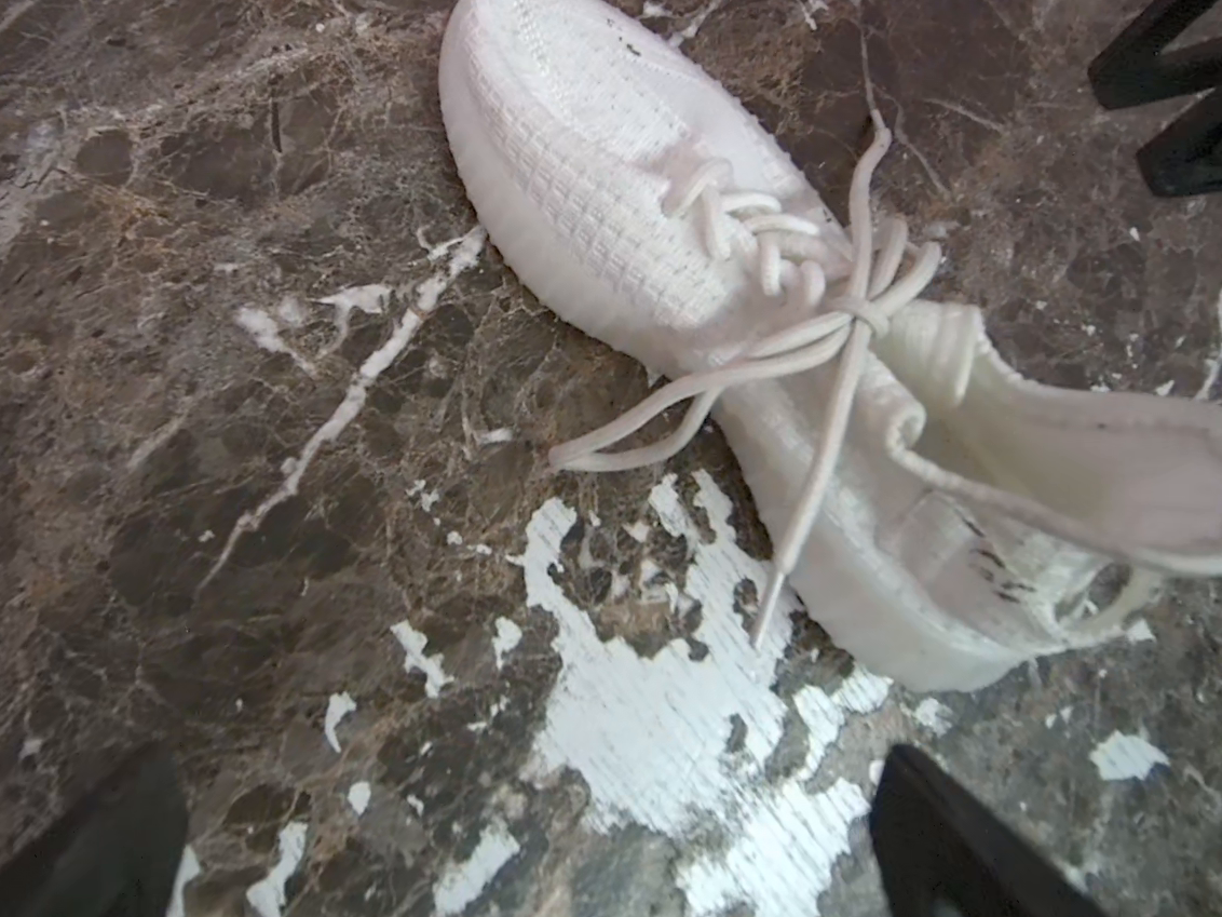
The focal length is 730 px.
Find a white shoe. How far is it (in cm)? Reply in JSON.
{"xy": [710, 239], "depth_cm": 19.3}
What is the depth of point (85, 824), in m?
0.079
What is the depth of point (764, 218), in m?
0.198
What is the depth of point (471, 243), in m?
0.232
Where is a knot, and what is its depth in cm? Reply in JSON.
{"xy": [861, 310], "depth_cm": 17.4}
